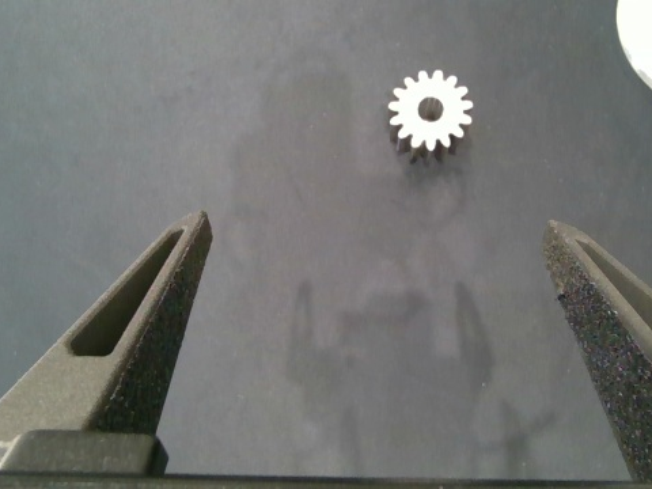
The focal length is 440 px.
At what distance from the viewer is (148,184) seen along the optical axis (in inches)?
12.39

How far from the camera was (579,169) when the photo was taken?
0.283 meters

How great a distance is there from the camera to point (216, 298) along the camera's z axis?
0.989ft

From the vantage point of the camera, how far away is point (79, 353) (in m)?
0.079

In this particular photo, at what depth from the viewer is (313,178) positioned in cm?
30.2

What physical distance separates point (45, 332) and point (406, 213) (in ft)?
0.864

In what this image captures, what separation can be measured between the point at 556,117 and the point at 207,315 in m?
0.270

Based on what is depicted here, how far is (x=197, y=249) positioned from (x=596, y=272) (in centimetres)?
9.7

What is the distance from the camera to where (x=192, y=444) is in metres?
0.294

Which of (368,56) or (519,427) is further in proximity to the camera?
(368,56)

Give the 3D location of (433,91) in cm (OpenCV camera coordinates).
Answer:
(6.6, -9.3, 26.6)

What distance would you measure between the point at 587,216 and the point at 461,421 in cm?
15.5

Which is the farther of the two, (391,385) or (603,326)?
(391,385)

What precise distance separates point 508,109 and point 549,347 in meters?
0.158

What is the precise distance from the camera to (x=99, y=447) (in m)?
0.063

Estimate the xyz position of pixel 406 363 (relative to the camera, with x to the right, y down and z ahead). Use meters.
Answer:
(0.052, 0.077, 0.283)

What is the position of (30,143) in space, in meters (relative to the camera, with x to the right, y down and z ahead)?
(-0.217, -0.075, 0.328)

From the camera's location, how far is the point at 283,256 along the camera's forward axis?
29.9cm

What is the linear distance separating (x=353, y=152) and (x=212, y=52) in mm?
128

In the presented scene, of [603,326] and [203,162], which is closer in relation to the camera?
[603,326]

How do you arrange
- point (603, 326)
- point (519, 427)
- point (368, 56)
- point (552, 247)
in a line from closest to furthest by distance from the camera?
point (603, 326)
point (552, 247)
point (519, 427)
point (368, 56)

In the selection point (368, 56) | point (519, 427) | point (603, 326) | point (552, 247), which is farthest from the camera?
point (368, 56)

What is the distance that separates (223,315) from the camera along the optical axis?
0.984 ft
